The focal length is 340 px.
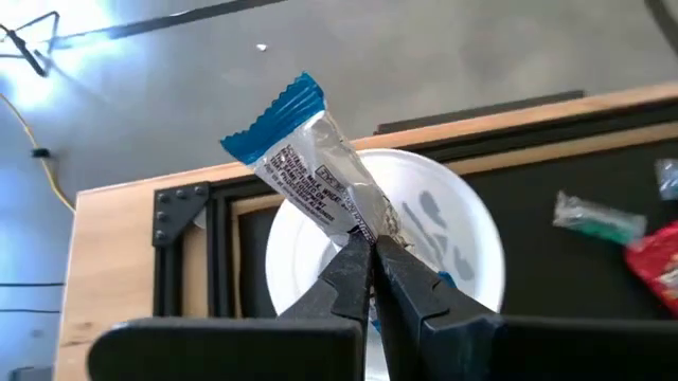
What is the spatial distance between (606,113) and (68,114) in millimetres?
2048

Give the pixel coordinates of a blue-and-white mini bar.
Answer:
(307, 159)

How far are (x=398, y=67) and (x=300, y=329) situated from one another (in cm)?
152.3

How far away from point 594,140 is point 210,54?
5.443 feet

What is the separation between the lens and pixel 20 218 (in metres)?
1.465

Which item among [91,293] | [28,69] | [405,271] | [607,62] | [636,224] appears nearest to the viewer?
[405,271]

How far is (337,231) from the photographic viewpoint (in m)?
0.114

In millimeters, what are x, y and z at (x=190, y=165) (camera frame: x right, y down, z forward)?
(-628, -115, 1422)

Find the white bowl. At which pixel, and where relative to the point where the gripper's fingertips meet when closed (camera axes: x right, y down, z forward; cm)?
[465,233], offset (7.3, 0.8, 11.8)

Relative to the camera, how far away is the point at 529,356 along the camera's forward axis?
0.036m

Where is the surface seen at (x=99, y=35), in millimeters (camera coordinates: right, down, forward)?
(-1262, -824, 1767)

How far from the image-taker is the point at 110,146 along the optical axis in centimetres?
152.1

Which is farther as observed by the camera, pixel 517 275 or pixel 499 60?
pixel 499 60

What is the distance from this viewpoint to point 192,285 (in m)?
0.334

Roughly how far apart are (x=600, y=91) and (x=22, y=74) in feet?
8.773

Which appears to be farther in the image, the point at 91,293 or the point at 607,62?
the point at 607,62

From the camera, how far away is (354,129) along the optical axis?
53.61 inches

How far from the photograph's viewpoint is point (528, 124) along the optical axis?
33.8 cm

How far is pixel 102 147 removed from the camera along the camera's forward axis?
60.07 inches
